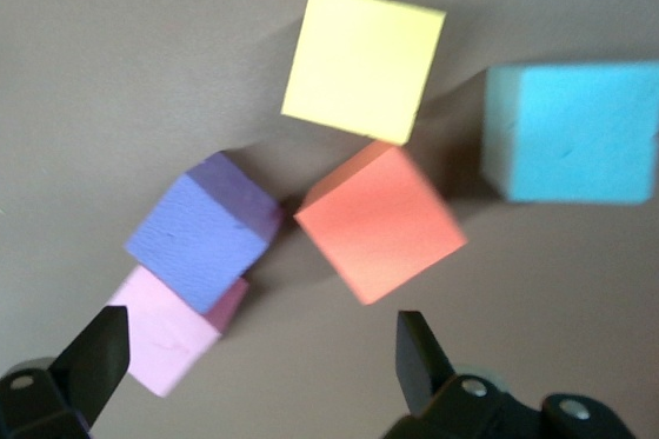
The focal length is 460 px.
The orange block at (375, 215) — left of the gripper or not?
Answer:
No.
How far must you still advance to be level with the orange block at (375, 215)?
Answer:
Around 0.063 m forward.
